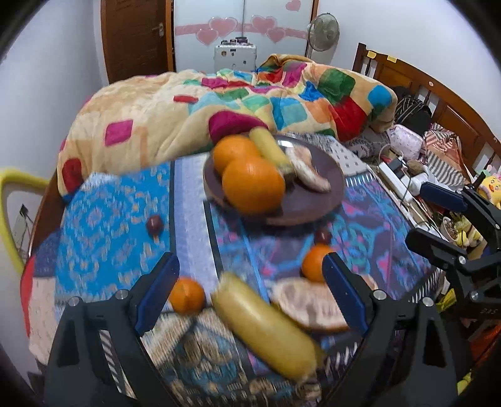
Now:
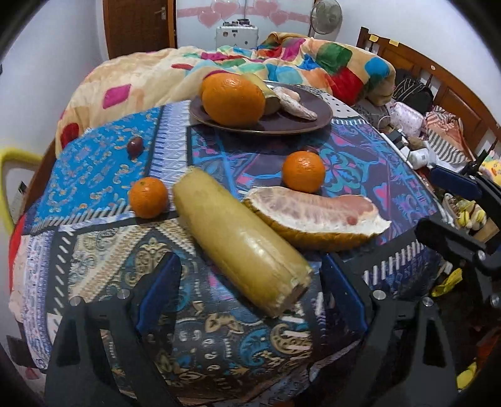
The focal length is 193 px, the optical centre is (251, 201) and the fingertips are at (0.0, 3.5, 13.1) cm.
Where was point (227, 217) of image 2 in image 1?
[266, 328]
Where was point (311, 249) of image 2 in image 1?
[325, 334]
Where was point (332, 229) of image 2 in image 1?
[342, 321]
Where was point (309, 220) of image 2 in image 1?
[325, 316]
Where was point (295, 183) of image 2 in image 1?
[313, 278]
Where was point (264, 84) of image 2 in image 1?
[276, 144]
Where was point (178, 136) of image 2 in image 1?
[197, 214]
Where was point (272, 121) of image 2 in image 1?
[288, 194]
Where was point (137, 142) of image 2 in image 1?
[156, 222]
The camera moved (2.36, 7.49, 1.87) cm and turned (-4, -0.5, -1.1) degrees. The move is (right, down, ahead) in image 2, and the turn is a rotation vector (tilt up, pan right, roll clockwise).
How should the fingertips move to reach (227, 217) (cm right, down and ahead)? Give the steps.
Match in image 1: (266, 328)
Lens distortion: too large to triangulate
Depth by eye ≈ 10.5 cm
Right of the camera = (x − centre x) × depth ÷ focal length = (227 − 251) × 10.5 ÷ 193 = -1.3 cm
Down from the camera = (y − centre y) × depth ÷ focal length = (217 − 201) × 10.5 ÷ 193 = 0.9 cm
Offset = (right, down, depth) − fingertips = (-1.3, 0.9, 10.5) − (0.0, 3.5, 13.1) = (-1.3, -2.6, -2.6) cm
Is that point where the fingertips would close? no
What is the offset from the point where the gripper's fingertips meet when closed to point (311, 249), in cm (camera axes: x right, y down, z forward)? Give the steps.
Match in image 1: (325, 334)
Lens distortion: too large to triangulate
Depth by eye ≈ 11.8 cm
Right of the camera ≈ 3.9 cm
Down from the camera ≈ 3.0 cm
Offset = (right, down, depth) − fingertips = (3.9, 3.0, 11.8) − (0.0, 3.5, 13.1) = (3.9, -0.5, -1.3) cm
Is that point where the fingertips would close? maybe
